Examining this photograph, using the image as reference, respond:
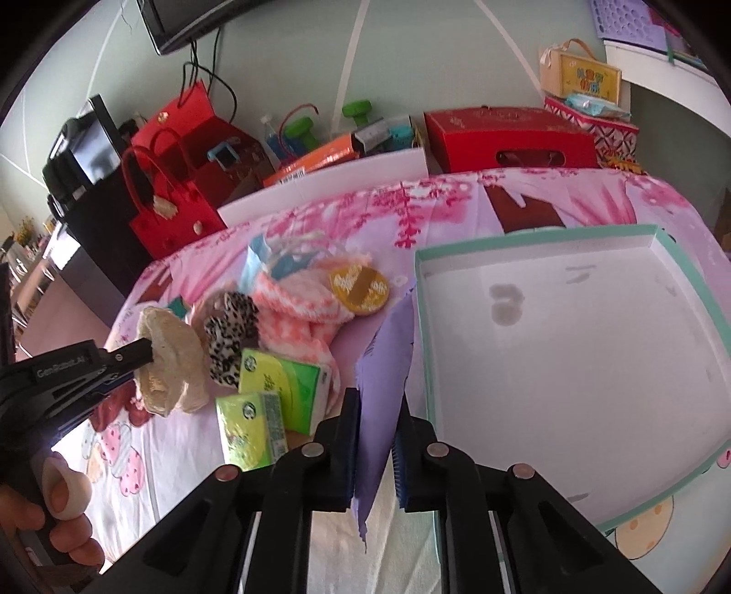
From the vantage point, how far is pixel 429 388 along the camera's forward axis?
182mm

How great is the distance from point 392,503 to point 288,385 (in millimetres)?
102

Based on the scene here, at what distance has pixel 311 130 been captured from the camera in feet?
1.997

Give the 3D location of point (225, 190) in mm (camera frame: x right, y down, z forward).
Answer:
(-317, -289, 508)

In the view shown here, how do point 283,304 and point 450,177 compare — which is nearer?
point 283,304

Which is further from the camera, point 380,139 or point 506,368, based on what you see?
point 380,139

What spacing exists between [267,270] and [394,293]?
0.116m

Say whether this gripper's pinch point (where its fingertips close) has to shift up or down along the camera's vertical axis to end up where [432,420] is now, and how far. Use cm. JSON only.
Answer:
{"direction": "down", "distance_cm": 2.6}

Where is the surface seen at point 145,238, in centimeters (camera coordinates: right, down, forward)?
(-57.9, -21.5, 52.6)

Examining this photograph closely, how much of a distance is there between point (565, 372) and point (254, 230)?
464 mm

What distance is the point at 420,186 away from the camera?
14.49 inches

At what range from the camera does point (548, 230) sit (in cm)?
20.9

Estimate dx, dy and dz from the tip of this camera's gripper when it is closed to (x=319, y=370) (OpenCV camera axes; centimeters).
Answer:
(-3.4, -0.5, 4.7)

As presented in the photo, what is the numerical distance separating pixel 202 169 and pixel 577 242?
0.634m

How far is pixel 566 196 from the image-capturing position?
0.278 metres

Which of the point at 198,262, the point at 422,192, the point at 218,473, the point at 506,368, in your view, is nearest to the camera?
the point at 218,473

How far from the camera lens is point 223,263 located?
386 millimetres

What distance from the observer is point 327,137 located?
0.626 metres

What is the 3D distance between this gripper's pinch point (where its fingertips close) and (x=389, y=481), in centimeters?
7.2

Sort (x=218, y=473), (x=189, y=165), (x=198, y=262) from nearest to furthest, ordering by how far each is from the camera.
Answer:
1. (x=218, y=473)
2. (x=198, y=262)
3. (x=189, y=165)

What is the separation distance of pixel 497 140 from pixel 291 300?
467 mm

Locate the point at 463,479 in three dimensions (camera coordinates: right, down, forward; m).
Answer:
(0.026, 0.044, 0.066)

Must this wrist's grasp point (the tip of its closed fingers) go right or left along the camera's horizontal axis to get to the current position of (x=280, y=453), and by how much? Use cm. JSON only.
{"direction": "left", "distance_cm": 5.6}

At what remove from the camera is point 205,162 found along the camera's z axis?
1.646ft

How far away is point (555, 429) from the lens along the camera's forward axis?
0.143 meters

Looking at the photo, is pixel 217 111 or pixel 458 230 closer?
pixel 458 230

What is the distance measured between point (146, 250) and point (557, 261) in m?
0.898
